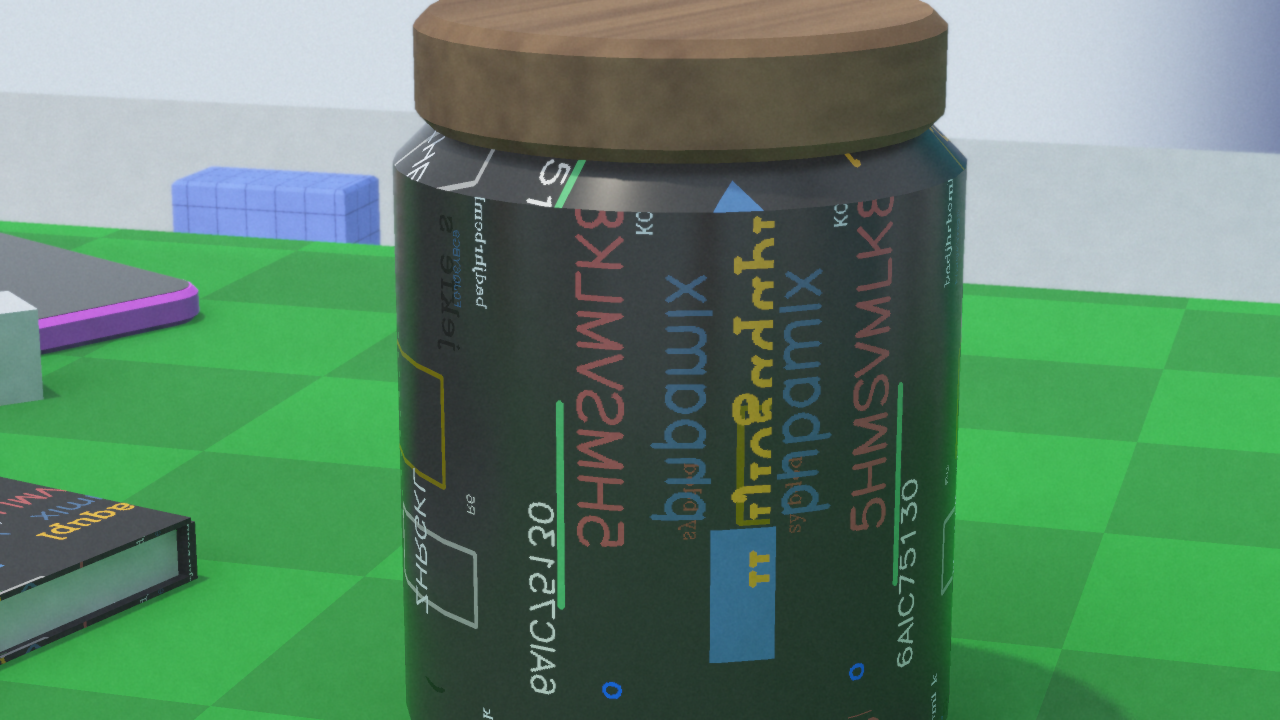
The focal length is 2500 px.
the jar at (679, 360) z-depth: 0.303 m
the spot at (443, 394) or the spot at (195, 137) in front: the spot at (443, 394)
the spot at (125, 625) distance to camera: 0.398 m
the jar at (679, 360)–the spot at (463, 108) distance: 0.042 m
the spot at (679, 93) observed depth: 0.298 m
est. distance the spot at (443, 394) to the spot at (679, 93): 0.052 m
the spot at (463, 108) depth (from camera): 0.311 m
